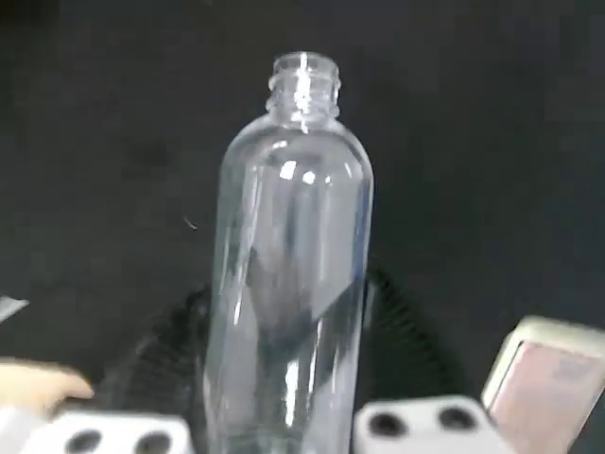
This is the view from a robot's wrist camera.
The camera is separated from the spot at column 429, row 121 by 20.8 centimetres.
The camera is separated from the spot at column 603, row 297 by 26.2 centimetres.
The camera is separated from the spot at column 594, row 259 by 25.4 centimetres.
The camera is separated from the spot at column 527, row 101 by 21.8 centimetres.
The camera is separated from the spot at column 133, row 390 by 8.7 centimetres.
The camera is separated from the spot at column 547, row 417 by 27.1 centimetres.
